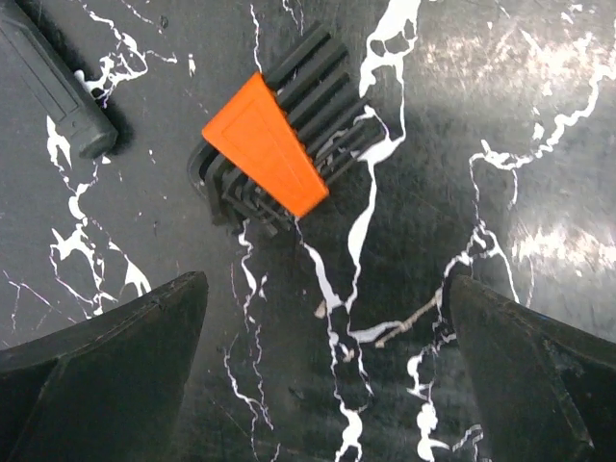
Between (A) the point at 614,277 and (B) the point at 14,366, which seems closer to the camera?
(B) the point at 14,366

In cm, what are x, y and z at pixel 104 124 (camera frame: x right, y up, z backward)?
(-8.0, 4.2, -16.9)

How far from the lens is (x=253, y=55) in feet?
0.507

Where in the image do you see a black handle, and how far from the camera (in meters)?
[53, 82], 0.165 meters

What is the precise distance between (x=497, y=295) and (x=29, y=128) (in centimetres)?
19.9

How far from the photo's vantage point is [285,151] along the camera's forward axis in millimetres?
149

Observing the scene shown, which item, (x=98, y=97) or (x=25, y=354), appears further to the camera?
(x=98, y=97)

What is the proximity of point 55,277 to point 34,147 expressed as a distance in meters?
0.061

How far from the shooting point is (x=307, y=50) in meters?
0.145

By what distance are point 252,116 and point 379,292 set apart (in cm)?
8.3

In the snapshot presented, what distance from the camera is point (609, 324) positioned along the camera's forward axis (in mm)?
147

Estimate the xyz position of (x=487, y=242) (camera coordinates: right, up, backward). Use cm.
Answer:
(6.7, -0.4, -15.1)

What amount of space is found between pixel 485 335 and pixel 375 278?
0.056 metres

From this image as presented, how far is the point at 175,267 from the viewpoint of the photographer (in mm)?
187

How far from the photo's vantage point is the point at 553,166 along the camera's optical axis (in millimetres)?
139

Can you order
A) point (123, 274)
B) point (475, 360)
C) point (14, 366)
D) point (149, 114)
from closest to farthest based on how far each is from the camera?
point (14, 366) < point (475, 360) < point (149, 114) < point (123, 274)

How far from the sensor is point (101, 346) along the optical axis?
3.39 inches

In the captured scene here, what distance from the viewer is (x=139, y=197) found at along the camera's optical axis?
18.2cm
